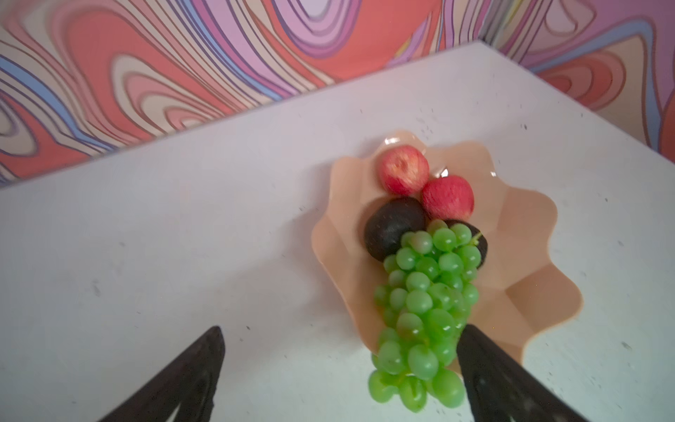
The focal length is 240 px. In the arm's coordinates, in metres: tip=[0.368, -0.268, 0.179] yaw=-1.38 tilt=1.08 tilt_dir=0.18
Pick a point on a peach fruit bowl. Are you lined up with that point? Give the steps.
Peach fruit bowl: at (531, 298)
Going straight down, the gripper lands at: (333, 369)
Error right in the image ≈ 0.186 m
Error up in the image ≈ 0.050 m
Image right, in the arm's axes = (cos(yaw), sin(yaw)) = (cos(-1.38), sin(-1.38)) = (0.190, -0.982)
Image up, in the arm's axes = (-sin(yaw), cos(yaw)) = (0.982, 0.190)
Move = error right * image right + error up * image up = 0.186 * (0.190, -0.982) + 0.050 * (0.982, 0.190) = (0.084, -0.173) m
New position = tip + move = (0.368, -0.268) + (0.084, -0.173) = (0.452, -0.441) m
Distance to move = sqrt(0.084^2 + (-0.173)^2) = 0.192 m
Lined up (within 0.02 m)? 0.192 >= 0.02, so no
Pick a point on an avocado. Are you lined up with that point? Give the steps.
Avocado: at (399, 217)
Going straight down, the gripper lands at: (333, 369)
Error right in the image ≈ 0.067 m
Error up in the image ≈ 0.120 m
Image right, in the arm's axes = (cos(yaw), sin(yaw)) = (cos(-1.38), sin(-1.38)) = (0.190, -0.982)
Image up, in the arm's axes = (-sin(yaw), cos(yaw)) = (0.982, 0.190)
Move = error right * image right + error up * image up = 0.067 * (0.190, -0.982) + 0.120 * (0.982, 0.190) = (0.131, -0.043) m
New position = tip + move = (0.368, -0.268) + (0.131, -0.043) = (0.499, -0.311) m
Distance to move = sqrt(0.131^2 + (-0.043)^2) = 0.138 m
Lined up (within 0.02 m)? 0.138 >= 0.02, so no
